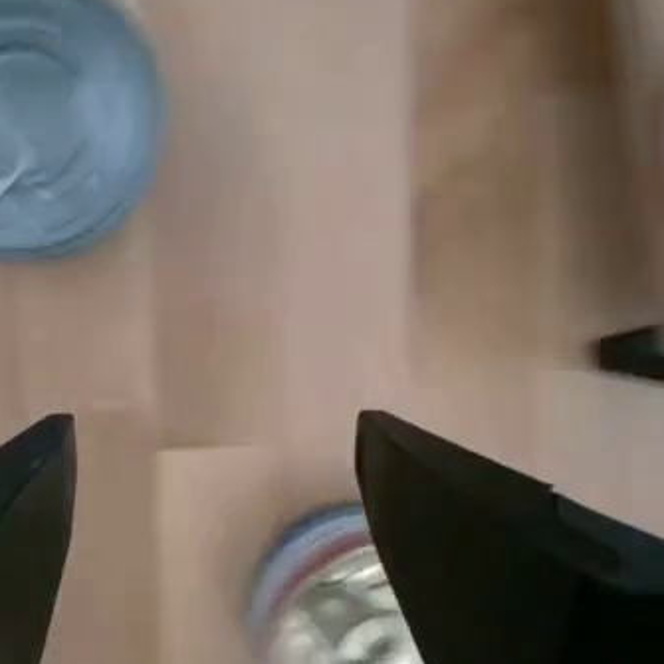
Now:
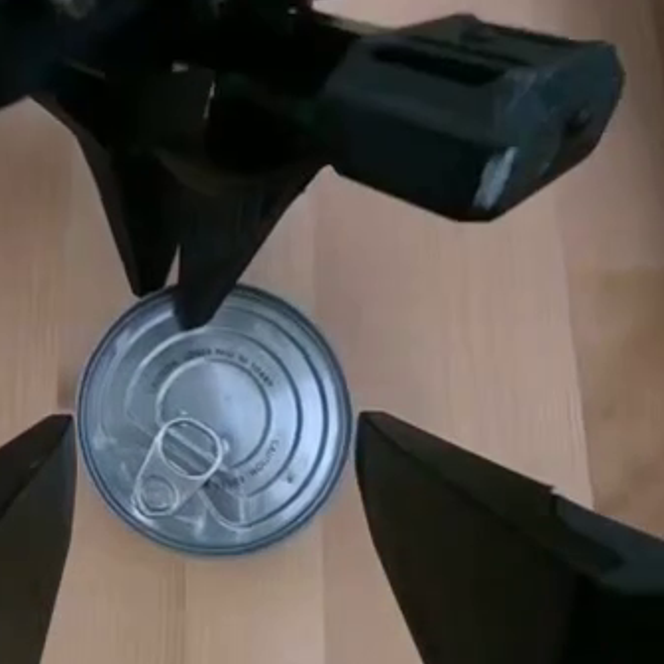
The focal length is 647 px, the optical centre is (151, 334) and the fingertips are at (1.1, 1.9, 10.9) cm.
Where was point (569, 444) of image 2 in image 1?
[395, 143]
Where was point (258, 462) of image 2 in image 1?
[66, 161]
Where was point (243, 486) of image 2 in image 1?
[51, 187]
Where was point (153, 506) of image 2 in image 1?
out of view
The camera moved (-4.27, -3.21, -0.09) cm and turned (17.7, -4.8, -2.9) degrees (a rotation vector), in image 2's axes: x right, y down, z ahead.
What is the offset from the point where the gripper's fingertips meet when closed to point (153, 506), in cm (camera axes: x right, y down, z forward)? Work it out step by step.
Same point in image 1: out of view, so can't triangulate
Depth ≈ 19.3 cm
Right of the camera = (x - centre x) · depth / focal length = (153 - 151) · 19.3 / 647 = 0.1 cm
Down from the camera = (y - centre y) · depth / focal length = (506 - 334) · 19.3 / 647 = 5.1 cm
Offset = (right, down, depth) - fingertips = (0.1, 5.1, 19.3) - (1.1, 1.9, 10.9) = (-1.0, 3.2, 8.4) cm
Would closing now pinch that exact spot? no
